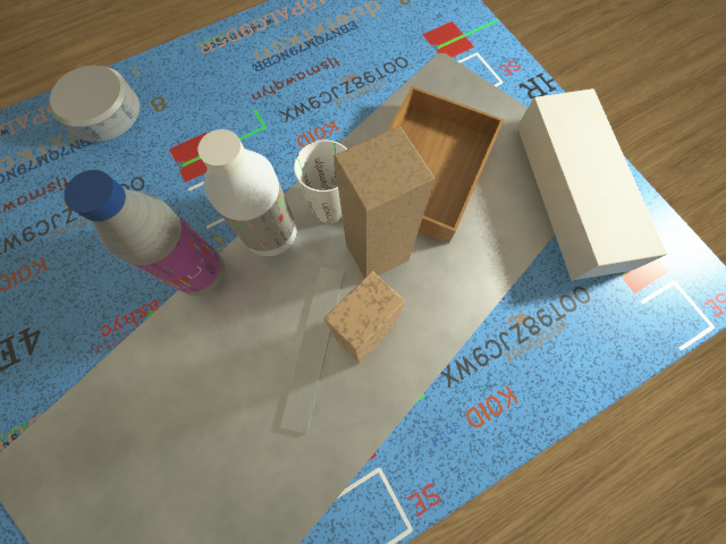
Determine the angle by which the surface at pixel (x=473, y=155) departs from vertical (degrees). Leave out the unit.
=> 90
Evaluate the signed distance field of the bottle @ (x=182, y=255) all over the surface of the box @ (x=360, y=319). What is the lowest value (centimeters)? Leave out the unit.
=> 13.4
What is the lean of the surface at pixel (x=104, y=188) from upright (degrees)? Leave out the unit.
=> 90
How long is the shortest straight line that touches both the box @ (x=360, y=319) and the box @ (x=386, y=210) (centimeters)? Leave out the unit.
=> 2.6
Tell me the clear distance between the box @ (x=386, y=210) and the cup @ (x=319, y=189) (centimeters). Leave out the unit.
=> 2.4
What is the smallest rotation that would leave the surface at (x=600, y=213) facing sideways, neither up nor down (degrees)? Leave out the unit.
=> 90
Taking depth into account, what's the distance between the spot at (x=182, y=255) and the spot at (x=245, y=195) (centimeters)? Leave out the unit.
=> 7.4
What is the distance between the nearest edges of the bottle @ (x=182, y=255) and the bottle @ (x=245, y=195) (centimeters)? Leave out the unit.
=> 2.7
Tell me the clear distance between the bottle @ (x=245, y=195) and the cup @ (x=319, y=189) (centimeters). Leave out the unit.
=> 1.6
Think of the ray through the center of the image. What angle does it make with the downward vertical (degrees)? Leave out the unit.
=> 18
